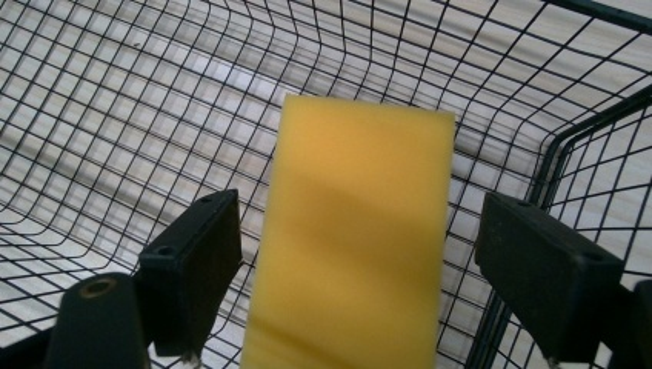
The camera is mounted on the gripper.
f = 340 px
(1) Judging by depth only, is the yellow block at (357,231) nearer to the viewer than the spot at (22,159)?
A. Yes
B. No
Solution: A. Yes
(2) Tell me the distance between the yellow block at (357,231) and the spot at (595,222).
A. 4.7 cm
B. 17.3 cm
C. 11.2 cm
D. 7.2 cm
Solution: C. 11.2 cm
(3) At what distance from the camera does the spot at (205,143) appear?
A. 66.2 cm
B. 41.9 cm
C. 26.6 cm
D. 16.8 cm
Solution: D. 16.8 cm
